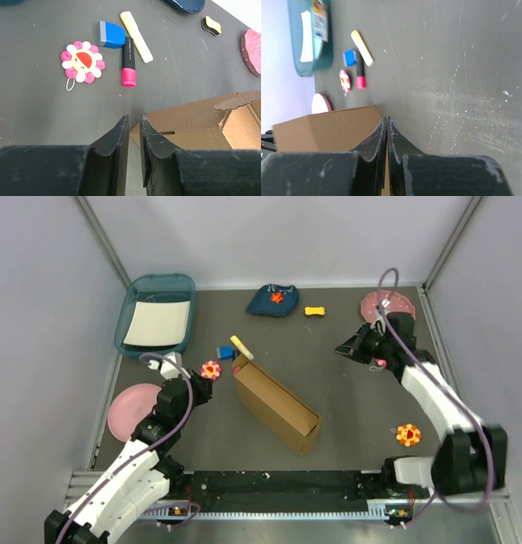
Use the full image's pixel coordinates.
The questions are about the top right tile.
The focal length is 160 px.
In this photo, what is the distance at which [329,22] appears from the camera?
577 millimetres

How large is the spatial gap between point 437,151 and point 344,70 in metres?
0.400

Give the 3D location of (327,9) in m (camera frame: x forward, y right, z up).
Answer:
(0.563, -0.230, 0.318)

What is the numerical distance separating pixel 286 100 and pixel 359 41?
0.520 m

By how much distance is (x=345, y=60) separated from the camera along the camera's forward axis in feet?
1.642

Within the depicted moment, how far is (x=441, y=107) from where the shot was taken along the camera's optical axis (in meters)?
0.301

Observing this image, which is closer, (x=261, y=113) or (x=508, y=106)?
(x=508, y=106)

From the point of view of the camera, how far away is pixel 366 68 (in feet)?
1.511

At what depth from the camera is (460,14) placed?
0.847 ft

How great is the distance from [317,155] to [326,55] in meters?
0.622

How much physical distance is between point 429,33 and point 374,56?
172 millimetres

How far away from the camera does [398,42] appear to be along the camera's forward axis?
0.360 meters

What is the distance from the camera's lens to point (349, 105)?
0.554 metres

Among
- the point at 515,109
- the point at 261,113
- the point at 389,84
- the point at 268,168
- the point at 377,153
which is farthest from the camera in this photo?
the point at 261,113

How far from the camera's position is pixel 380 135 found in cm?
10.0

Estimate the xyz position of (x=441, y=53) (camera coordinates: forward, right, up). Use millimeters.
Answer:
(290, 90, 83)

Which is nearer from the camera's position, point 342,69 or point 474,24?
point 474,24

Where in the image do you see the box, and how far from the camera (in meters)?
[326,130], 0.329 meters
